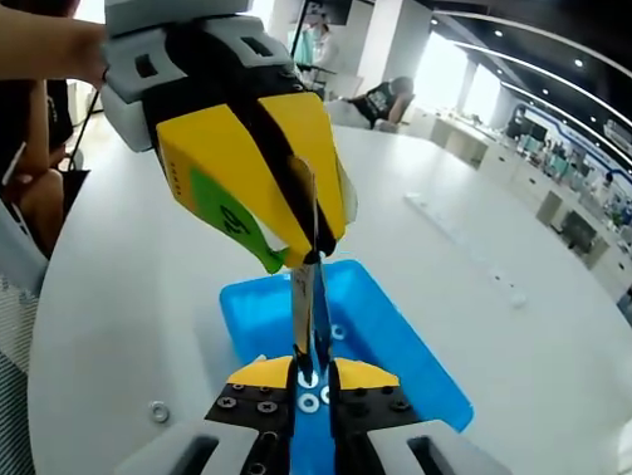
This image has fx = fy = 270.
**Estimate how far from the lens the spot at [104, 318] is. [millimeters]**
172mm

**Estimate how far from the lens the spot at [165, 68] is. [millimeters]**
66mm

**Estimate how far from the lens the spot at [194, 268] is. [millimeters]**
247mm

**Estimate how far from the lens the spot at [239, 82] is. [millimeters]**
76mm

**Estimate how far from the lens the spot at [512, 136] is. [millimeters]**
3900mm

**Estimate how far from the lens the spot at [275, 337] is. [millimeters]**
208mm

